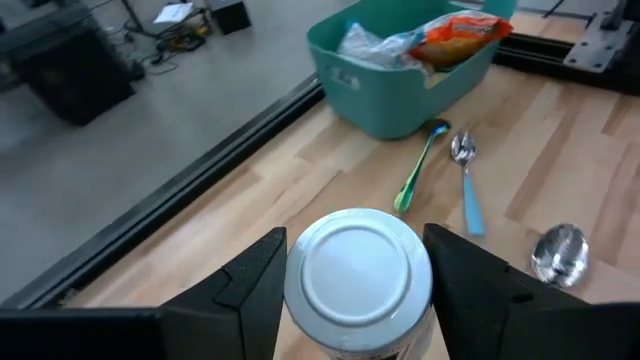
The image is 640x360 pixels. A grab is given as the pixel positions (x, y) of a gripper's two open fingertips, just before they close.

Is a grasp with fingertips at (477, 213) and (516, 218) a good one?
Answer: No

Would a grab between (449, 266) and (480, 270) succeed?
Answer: No

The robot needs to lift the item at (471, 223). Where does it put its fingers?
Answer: [[453, 210], [489, 212]]

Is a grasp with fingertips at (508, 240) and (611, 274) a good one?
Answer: Yes

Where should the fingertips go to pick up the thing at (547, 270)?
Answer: [[524, 240], [596, 276]]

